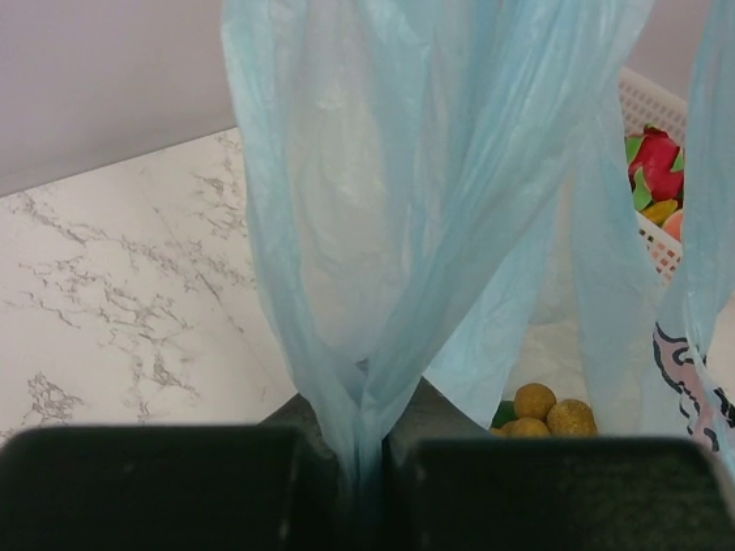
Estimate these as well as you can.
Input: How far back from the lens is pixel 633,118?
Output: The distance between the lens and pixel 633,118 is 65.8 centimeters.
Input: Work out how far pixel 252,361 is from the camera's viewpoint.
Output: The distance from the camera to pixel 252,361 is 43.7 centimeters.
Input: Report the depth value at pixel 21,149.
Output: The distance between the lens and pixel 21,149 is 52.0 centimeters.
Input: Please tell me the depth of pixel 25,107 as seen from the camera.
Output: The range from the camera to pixel 25,107 is 49.5 centimeters.
